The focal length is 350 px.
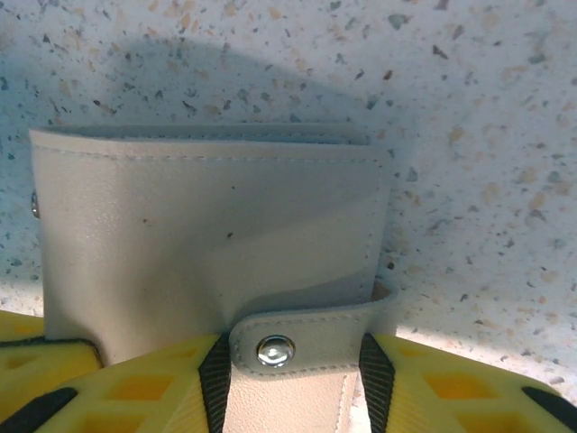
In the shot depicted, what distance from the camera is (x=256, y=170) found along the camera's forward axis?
2.98 inches

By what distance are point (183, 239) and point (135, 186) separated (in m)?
0.01

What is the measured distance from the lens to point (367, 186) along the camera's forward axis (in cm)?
8.3

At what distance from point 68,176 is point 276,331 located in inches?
2.28

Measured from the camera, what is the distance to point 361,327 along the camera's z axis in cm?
9.0

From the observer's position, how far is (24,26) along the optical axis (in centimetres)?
9.5

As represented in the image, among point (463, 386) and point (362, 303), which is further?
point (362, 303)

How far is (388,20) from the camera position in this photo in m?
0.08

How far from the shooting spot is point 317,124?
0.09 metres

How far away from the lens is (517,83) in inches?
3.14

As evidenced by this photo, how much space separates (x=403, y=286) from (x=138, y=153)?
2.99 inches

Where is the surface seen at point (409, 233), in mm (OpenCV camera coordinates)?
(32, 3, 95)

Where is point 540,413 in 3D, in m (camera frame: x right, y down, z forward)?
(0.040, 0.031, 0.056)

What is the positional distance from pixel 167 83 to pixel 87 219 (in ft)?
0.14

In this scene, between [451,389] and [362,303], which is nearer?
[451,389]

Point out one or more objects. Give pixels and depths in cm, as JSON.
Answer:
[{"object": "flat beige leather-like card holder", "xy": [207, 234], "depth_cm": 8.0}]

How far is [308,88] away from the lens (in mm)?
88
